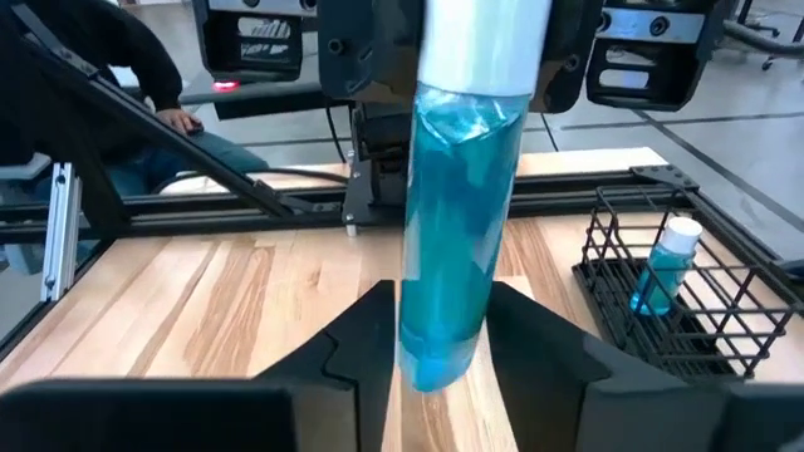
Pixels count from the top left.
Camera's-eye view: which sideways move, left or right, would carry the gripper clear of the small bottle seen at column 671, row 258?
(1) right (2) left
2
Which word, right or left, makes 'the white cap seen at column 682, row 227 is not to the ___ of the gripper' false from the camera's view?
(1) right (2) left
1
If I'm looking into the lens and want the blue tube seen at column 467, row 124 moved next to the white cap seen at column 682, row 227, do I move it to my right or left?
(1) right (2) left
2
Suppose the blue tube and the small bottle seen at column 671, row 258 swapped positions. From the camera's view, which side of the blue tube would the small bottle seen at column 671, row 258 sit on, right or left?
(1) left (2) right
1
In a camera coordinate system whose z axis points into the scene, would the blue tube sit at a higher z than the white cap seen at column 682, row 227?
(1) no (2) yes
1
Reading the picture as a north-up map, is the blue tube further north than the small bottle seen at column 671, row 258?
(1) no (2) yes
2
